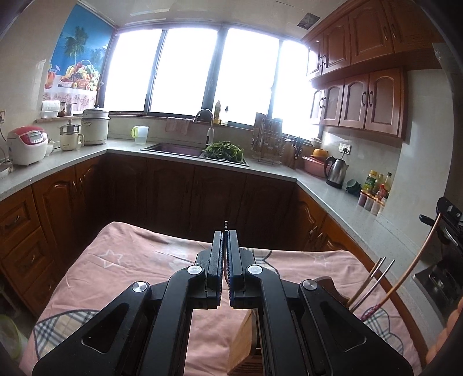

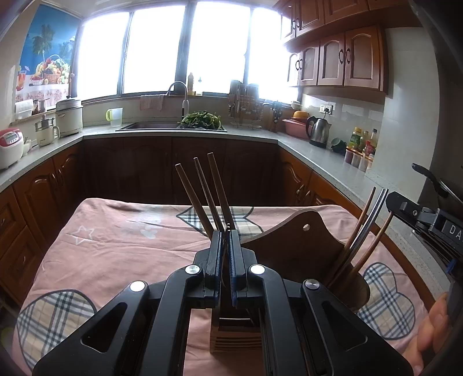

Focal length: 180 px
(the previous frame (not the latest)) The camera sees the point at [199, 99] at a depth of 1.69 meters.
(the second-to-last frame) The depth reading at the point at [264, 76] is 1.61 meters.
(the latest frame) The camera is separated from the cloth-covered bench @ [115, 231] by 0.32 meters.
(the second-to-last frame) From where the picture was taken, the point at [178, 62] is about 1.54 meters away.
